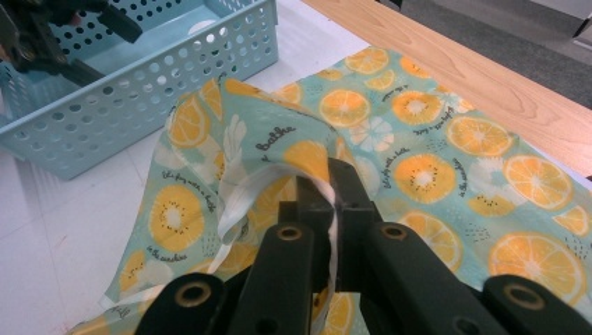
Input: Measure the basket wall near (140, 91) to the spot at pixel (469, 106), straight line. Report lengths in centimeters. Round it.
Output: 31 centimetres.
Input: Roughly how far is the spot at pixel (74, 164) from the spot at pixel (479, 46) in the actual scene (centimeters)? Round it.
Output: 148 centimetres.
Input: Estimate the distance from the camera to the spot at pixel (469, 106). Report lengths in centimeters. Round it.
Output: 29 centimetres.
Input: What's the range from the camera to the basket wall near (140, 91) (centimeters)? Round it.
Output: 28 centimetres.
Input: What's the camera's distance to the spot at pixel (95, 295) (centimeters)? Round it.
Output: 24 centimetres.
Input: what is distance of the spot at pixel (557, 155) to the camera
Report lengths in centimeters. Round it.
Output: 28 centimetres.
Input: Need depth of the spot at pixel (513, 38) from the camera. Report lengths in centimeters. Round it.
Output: 127 centimetres.
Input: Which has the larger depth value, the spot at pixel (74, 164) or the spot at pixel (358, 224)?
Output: The spot at pixel (74, 164).
